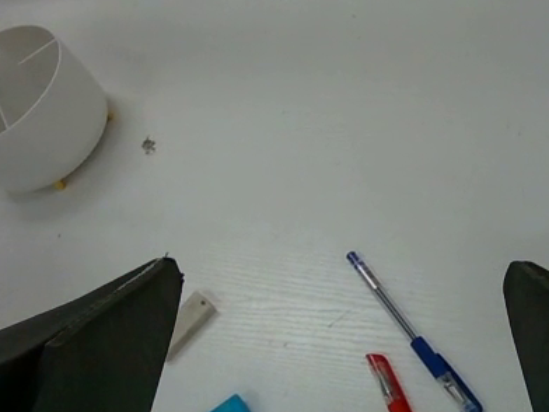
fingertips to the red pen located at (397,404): 24 cm
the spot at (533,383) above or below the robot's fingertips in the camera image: below
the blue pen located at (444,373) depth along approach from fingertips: 7 cm
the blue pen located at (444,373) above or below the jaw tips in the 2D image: below
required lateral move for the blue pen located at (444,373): right
